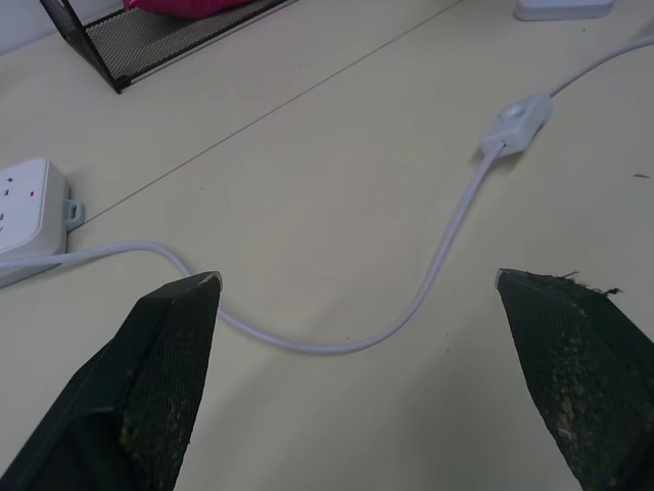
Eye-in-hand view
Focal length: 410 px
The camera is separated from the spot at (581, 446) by 7.0 centimeters.
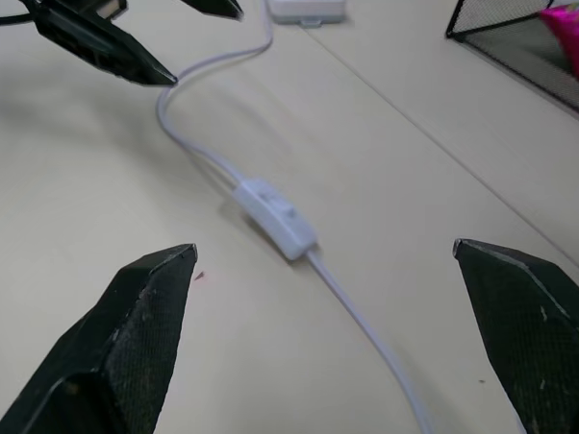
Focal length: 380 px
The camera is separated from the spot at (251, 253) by 23.8 centimeters.
